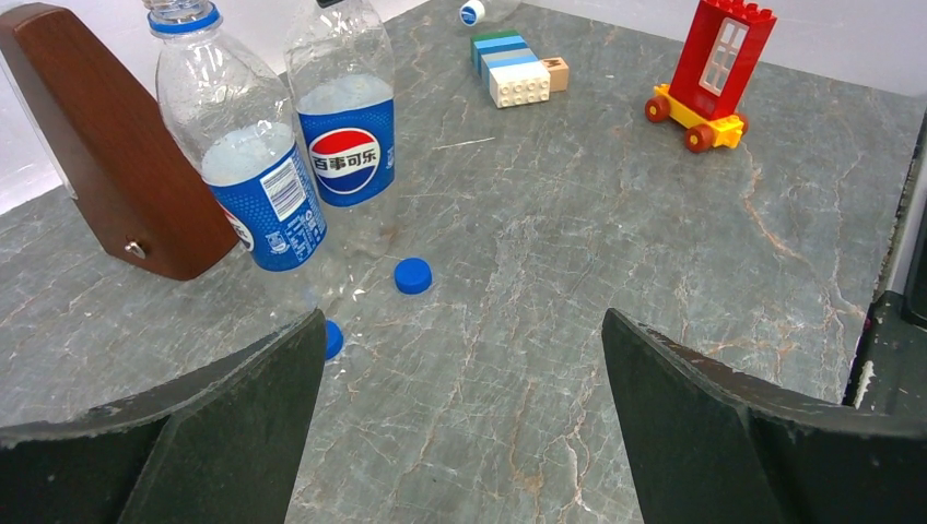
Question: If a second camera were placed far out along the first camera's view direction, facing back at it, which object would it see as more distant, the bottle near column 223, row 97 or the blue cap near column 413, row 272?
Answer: the bottle

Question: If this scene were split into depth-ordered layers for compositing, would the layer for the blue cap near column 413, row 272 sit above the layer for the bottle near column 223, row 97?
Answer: no

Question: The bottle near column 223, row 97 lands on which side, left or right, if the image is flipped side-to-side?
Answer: right

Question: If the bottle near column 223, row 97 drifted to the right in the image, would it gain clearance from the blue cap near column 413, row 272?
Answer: no

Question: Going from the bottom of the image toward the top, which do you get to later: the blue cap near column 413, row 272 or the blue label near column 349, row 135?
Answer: the blue label

